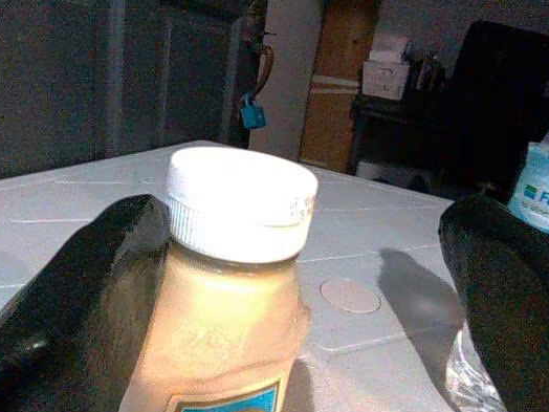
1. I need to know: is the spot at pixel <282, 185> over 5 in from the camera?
nope
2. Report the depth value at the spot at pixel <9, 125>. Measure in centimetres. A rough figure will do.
Maybe 44 cm.
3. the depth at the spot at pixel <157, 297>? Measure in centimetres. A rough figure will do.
Roughly 9 cm.
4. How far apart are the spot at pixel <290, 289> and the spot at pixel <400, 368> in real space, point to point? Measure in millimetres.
I get 177 mm.
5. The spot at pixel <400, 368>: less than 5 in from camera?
nope
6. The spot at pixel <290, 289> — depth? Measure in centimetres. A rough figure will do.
Roughly 10 cm.
